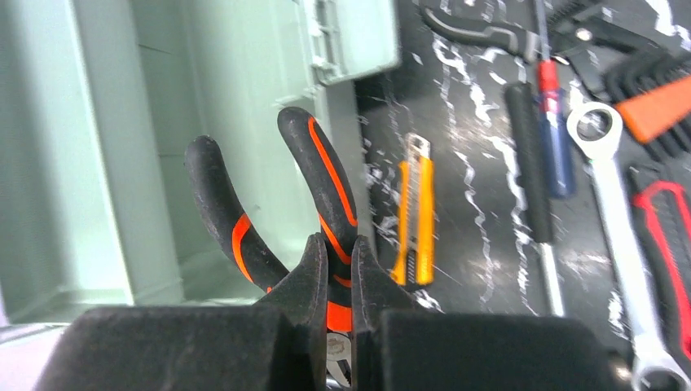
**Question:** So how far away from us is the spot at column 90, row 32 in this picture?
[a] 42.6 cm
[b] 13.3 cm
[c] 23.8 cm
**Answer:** c

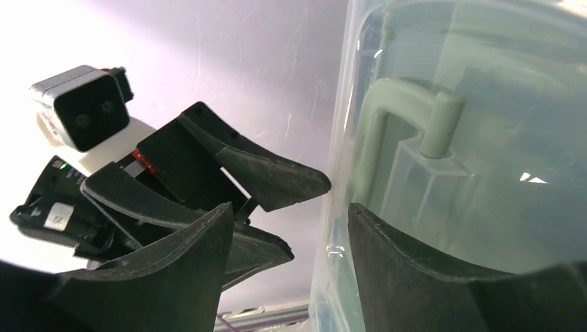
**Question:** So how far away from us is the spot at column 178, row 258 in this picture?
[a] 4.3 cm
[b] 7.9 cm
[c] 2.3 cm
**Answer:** b

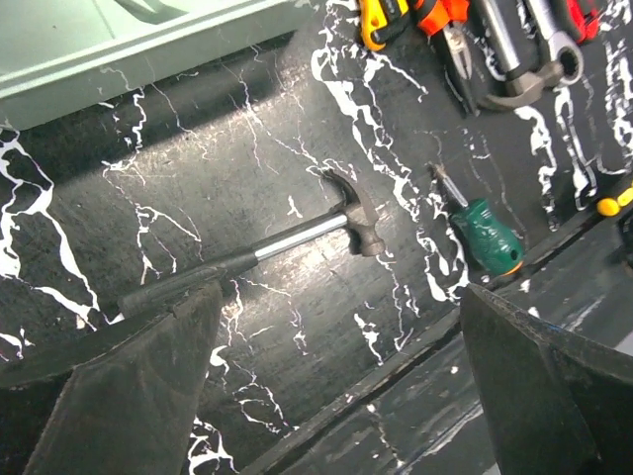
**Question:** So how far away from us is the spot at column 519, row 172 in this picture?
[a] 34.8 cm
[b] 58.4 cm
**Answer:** a

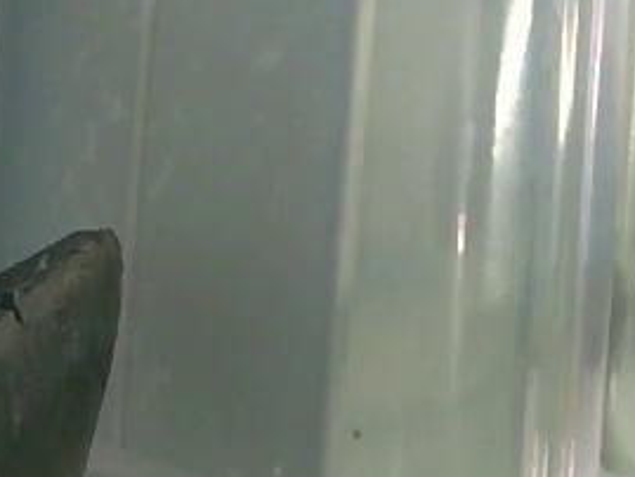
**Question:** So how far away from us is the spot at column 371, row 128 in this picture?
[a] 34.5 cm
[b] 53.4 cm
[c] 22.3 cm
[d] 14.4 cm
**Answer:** d

